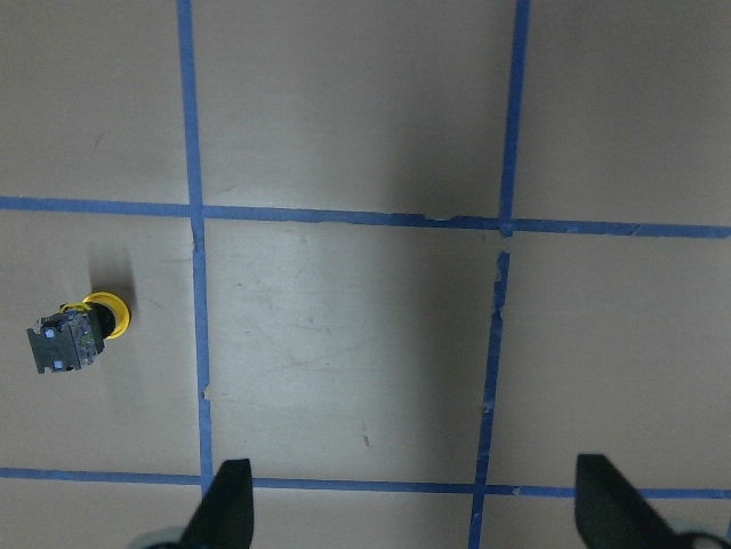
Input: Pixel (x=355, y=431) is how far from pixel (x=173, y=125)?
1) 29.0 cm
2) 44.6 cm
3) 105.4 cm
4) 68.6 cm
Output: 1
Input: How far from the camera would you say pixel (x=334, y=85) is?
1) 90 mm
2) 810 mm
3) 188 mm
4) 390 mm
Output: 4
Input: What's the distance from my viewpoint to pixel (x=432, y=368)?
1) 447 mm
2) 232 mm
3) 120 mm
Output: 1
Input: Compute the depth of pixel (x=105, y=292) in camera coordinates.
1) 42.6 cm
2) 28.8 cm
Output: 1
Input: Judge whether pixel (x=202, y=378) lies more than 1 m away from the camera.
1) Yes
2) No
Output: 2
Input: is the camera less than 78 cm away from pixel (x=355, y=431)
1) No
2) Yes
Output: 2
